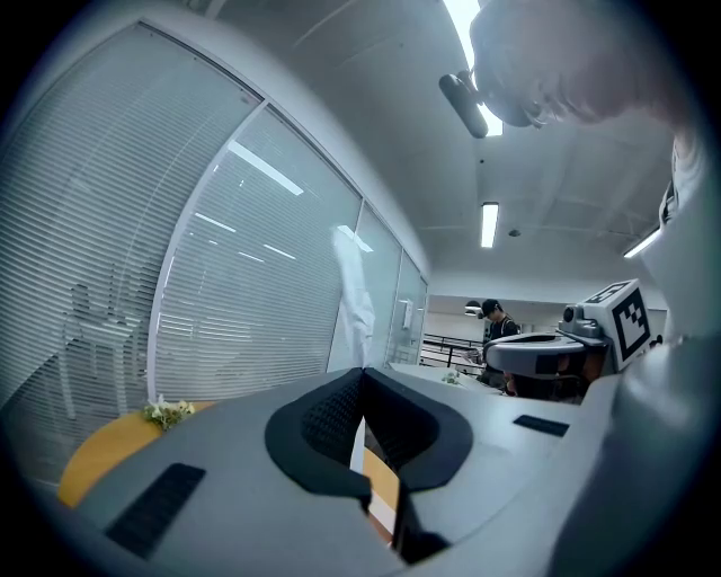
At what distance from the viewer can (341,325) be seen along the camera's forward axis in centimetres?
144.7

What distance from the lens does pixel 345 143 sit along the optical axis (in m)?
1.364

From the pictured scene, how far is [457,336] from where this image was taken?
5885 millimetres

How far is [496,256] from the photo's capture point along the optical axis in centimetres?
380.6

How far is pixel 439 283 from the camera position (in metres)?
4.482

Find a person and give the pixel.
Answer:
(496, 328)

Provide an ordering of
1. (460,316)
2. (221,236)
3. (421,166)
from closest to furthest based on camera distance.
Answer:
(221,236)
(421,166)
(460,316)

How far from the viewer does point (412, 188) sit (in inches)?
115.27

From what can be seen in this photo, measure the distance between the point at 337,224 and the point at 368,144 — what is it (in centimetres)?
132.7

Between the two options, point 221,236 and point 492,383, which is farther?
point 492,383

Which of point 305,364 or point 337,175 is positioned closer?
point 305,364

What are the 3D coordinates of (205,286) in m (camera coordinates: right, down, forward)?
(-0.717, -0.003, 0.626)

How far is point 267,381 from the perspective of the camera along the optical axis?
87.6 centimetres

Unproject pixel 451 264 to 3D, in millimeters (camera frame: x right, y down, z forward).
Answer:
(2535, -653, 4400)

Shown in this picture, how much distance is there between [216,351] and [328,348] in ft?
2.685

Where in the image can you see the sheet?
(352, 294)

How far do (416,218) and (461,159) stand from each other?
1399mm

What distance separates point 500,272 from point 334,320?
458.2 cm

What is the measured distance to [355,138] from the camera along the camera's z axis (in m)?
1.497
